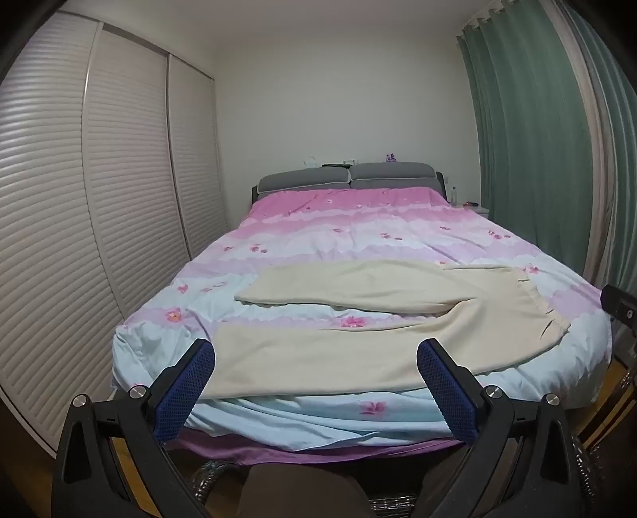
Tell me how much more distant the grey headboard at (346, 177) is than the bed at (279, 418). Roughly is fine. roughly 1910 millimetres
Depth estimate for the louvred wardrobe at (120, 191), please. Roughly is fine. roughly 1076 millimetres
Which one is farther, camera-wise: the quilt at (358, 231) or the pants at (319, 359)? the quilt
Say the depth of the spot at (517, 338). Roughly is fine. roughly 420 millimetres
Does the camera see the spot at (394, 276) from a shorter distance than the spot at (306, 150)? yes
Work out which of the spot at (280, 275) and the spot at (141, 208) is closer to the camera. the spot at (280, 275)
